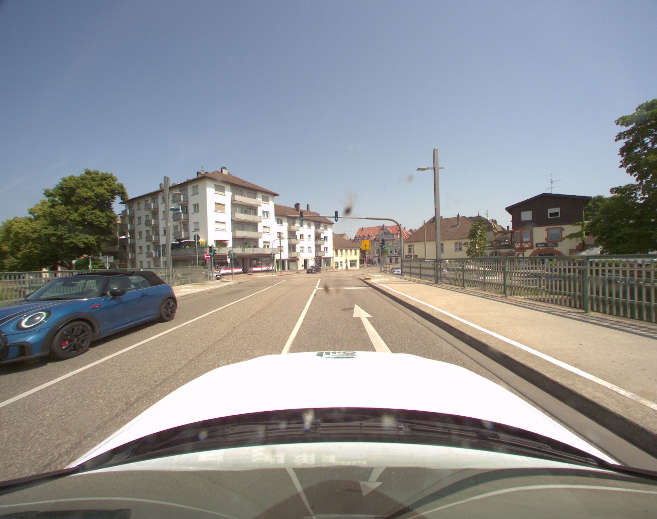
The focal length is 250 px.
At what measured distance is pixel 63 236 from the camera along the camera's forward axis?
37.5 metres

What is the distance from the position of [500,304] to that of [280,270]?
4776 centimetres

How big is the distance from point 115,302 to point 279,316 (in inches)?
139

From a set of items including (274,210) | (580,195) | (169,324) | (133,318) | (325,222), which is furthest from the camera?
(325,222)

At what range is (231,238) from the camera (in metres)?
40.1

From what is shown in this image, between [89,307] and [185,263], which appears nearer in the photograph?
[89,307]

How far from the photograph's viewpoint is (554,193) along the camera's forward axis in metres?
34.8

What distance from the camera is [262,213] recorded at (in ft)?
149

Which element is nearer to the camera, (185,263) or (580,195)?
(580,195)

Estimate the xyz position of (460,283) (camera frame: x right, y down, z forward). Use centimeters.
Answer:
(563, 112, 1084)

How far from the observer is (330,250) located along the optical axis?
6562 cm

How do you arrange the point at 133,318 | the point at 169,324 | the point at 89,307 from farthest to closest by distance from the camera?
the point at 169,324 → the point at 133,318 → the point at 89,307

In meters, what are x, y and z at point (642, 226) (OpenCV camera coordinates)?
(19.80, -1.99, 15.75)

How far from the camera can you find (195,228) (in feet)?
127

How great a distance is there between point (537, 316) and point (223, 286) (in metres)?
16.2

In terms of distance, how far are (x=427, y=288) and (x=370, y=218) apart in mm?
11885

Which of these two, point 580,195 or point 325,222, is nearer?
point 580,195

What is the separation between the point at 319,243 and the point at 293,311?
2074 inches

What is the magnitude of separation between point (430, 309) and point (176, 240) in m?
43.7

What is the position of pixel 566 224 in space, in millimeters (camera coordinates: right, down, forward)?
(32630, -4614, 34416)

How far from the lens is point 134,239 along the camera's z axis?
160 feet

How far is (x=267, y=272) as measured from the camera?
151 ft

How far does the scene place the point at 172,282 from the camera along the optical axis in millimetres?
7212
